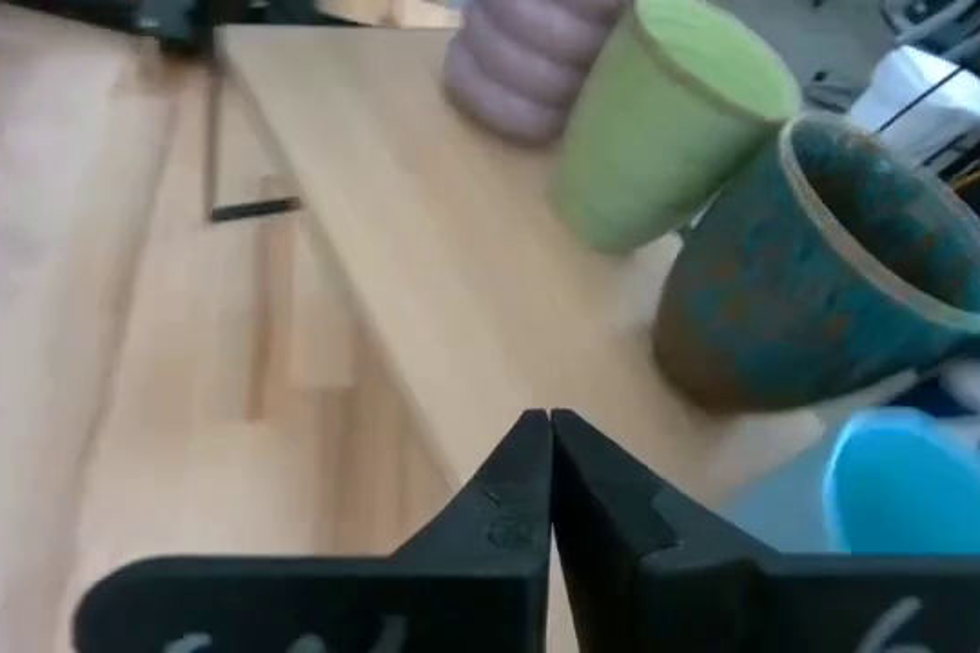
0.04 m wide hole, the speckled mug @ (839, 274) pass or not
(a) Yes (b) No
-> b
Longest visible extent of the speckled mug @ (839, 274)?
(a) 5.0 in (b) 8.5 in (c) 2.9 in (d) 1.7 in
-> a
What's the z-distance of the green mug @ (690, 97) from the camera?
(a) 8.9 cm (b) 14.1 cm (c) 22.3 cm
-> c
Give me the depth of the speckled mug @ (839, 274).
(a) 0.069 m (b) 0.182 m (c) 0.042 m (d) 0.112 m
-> b
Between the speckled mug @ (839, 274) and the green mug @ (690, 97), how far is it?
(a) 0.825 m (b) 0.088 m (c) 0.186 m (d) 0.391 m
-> b
